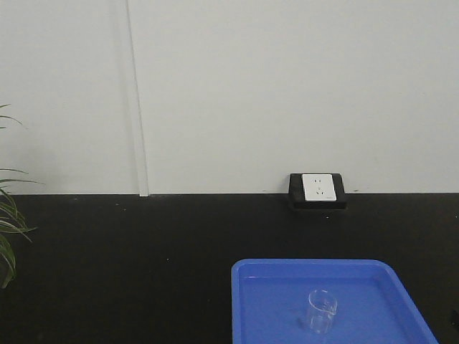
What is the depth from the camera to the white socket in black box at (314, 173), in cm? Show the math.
True size ≈ 14.3 cm
Edge pixels: (290, 173), (338, 173)
Size in pixels = 338 − 290 = 48 px
Focal length ≈ 350 px
Distance from the camera = focal length × true size / size in pixels = 350 × 14.3 / 48 = 104.3 cm
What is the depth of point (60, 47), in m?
0.891
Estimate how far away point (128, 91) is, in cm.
92.9
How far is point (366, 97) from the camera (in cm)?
95.9
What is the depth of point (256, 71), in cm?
91.8
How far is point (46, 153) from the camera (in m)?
1.017
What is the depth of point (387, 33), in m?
0.887
